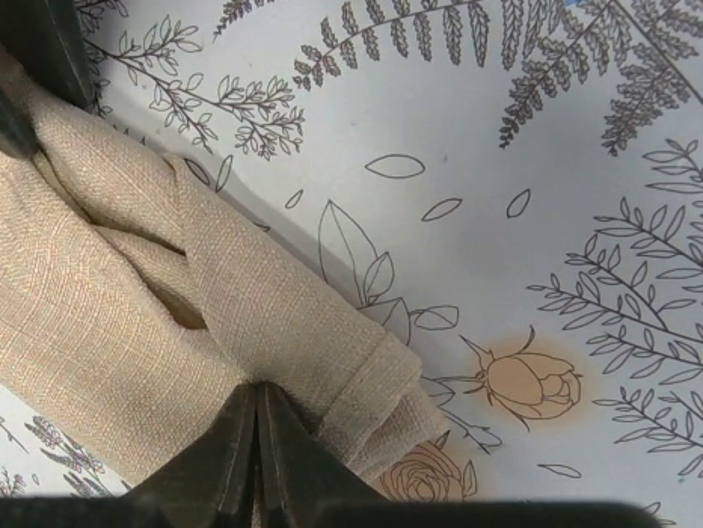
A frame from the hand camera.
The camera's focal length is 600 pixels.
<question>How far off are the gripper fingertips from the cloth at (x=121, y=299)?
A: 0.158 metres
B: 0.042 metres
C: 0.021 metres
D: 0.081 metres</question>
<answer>B</answer>
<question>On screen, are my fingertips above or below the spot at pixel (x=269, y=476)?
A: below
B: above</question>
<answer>B</answer>
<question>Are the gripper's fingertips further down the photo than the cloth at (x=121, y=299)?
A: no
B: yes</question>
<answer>B</answer>
